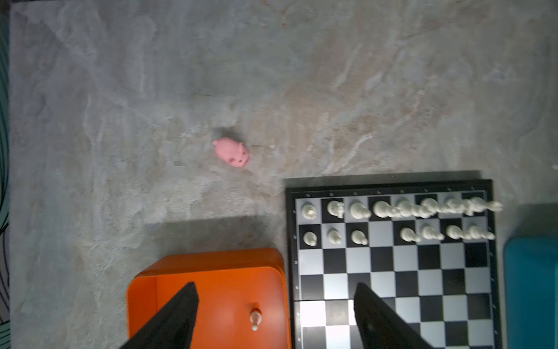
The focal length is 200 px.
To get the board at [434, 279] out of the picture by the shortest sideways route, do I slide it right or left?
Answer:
Right
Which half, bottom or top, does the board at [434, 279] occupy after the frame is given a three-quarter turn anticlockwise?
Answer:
Bottom
